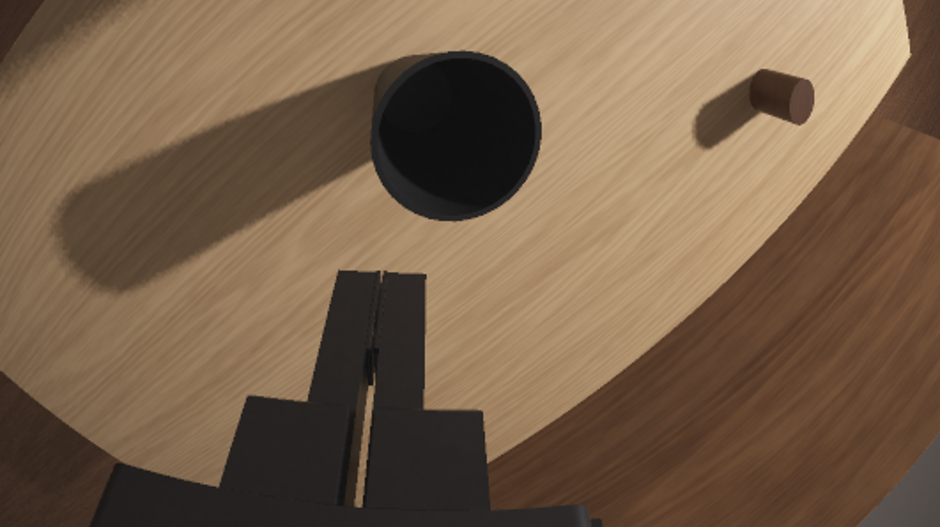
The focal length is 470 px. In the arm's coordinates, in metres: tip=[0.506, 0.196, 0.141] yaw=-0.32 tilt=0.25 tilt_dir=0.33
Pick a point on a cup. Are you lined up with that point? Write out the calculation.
Cup: at (454, 133)
Spot straight below the gripper: (351, 129)
Error right in the image ≈ 0.061 m
Error up in the image ≈ 0.004 m
Image right, in the arm's axes = (cos(yaw), sin(yaw)) = (cos(-0.32), sin(-0.32)) = (0.949, -0.315)
Image up, in the arm's axes = (-sin(yaw), cos(yaw)) = (0.315, 0.949)
Move = error right × image right + error up × image up = 0.061 × (0.949, -0.315) + 0.004 × (0.315, 0.949) = (0.059, -0.015) m
Target = tip + move = (0.506, 0.196) + (0.059, -0.015) = (0.565, 0.181) m
Length of the move = √(0.059² + (-0.015)²) = 0.061 m
Lined up (within 0.02 m)? 0.061 ≥ 0.02, so no
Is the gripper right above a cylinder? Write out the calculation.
Cylinder: at (781, 96)
Spot straight below the gripper: (351, 129)
Error right in the image ≈ 0.347 m
Error up in the image ≈ 0.044 m
Image right, in the arm's axes = (cos(yaw), sin(yaw)) = (cos(-0.32), sin(-0.32)) = (0.949, -0.315)
Image up, in the arm's axes = (-sin(yaw), cos(yaw)) = (0.315, 0.949)
Move = error right × image right + error up × image up = 0.347 × (0.949, -0.315) + 0.044 × (0.315, 0.949) = (0.343, -0.068) m
Target = tip + move = (0.506, 0.196) + (0.343, -0.068) = (0.849, 0.128) m
Length of the move = √(0.343² + (-0.068)²) = 0.350 m
Lined up (within 0.02 m)? 0.350 ≥ 0.02, so no
